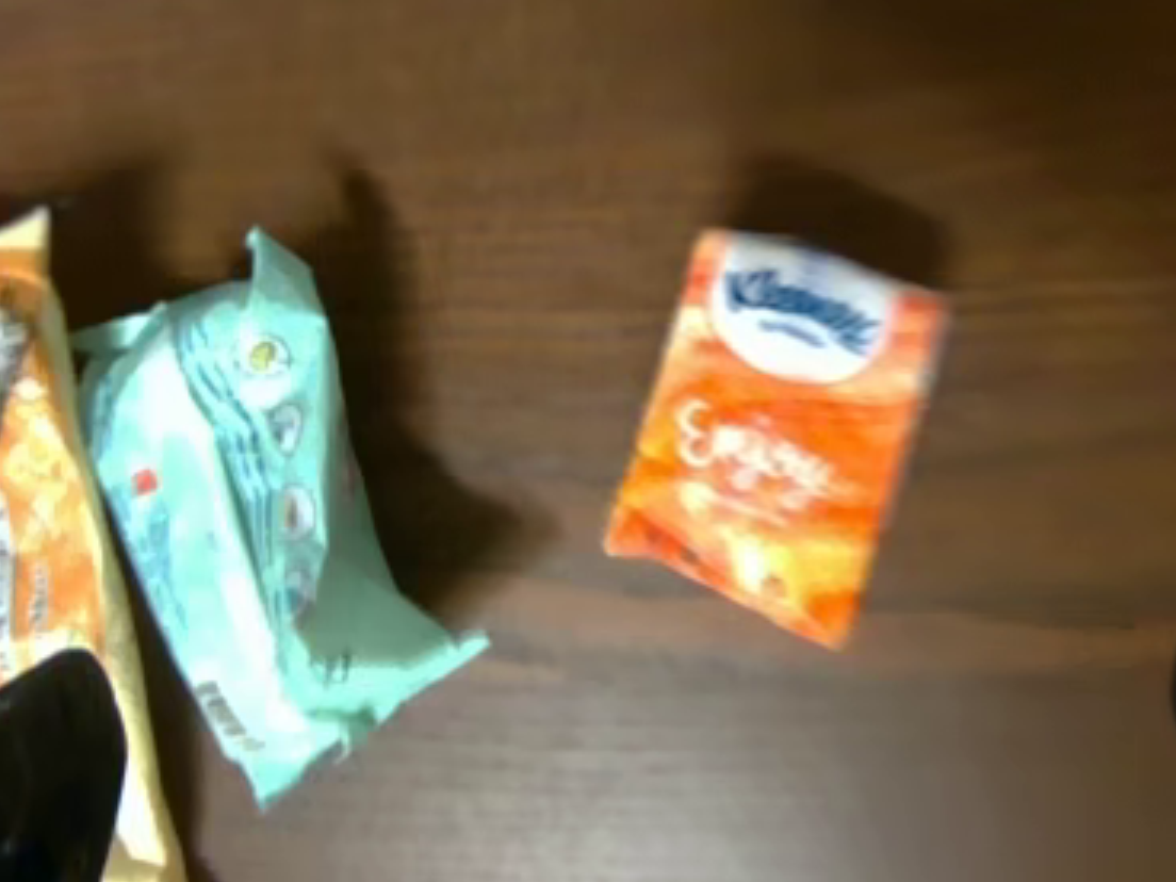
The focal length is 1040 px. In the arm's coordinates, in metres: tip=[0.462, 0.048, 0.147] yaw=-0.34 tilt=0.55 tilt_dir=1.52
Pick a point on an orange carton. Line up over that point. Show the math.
Orange carton: at (790, 388)
Spot straight below the gripper: (714, 556)
Offset right in the picture ≈ 0.016 m
Offset up in the picture ≈ 0.034 m
Picture right, in the arm's axes = (cos(yaw), sin(yaw)) = (cos(-0.34), sin(-0.34)) = (0.943, -0.333)
Picture up, in the arm's axes = (-sin(yaw), cos(yaw)) = (0.333, 0.943)
Move = offset right × picture right + offset up × picture up = 0.016 × (0.943, -0.333) + 0.034 × (0.333, 0.943) = (0.026, 0.027) m
Goal = tip + move = (0.462, 0.048) + (0.026, 0.027) = (0.488, 0.075) m
Length of the move = √(0.026² + 0.027²) = 0.037 m
Lined up before moving (within 0.02 m)? 0.037 ≥ 0.02, so no
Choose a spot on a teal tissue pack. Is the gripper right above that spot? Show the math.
Teal tissue pack: at (308, 650)
Spot straight below the gripper: (714, 556)
Offset right in the picture ≈ -0.080 m
Offset up in the picture ≈ -0.019 m
Picture right, in the arm's axes = (cos(yaw), sin(yaw)) = (cos(-0.34), sin(-0.34)) = (0.943, -0.333)
Picture up, in the arm's axes = (-sin(yaw), cos(yaw)) = (0.333, 0.943)
Move = offset right × picture right + offset up × picture up = -0.080 × (0.943, -0.333) + (-0.019) × (0.333, 0.943) = (-0.082, 0.009) m
Goal = tip + move = (0.462, 0.048) + (-0.082, 0.009) = (0.380, 0.057) m
Length of the move = √((-0.082)² + 0.009²) = 0.082 m
Lined up (within 0.02 m)? 0.082 ≥ 0.02, so no
